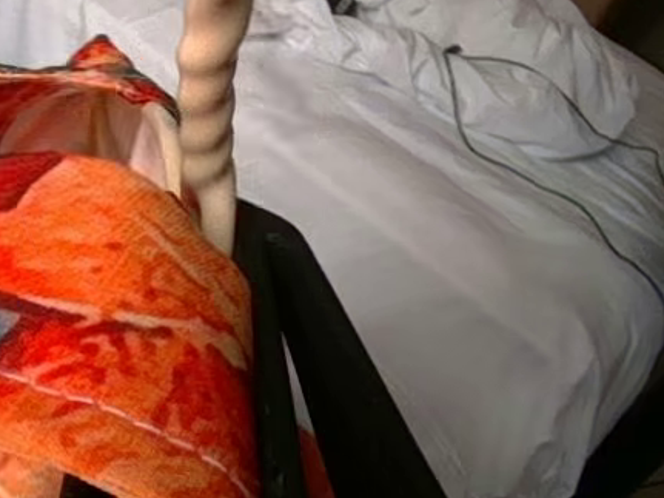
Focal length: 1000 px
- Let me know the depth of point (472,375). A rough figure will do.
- 110 cm
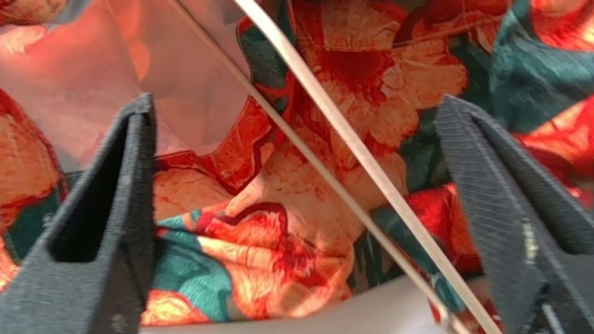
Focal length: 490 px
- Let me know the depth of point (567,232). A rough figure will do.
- 8 cm
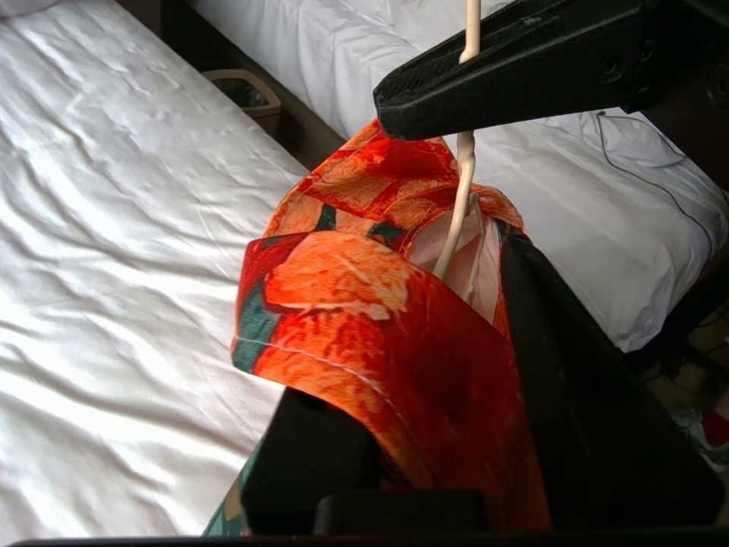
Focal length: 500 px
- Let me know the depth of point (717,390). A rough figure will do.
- 147 cm
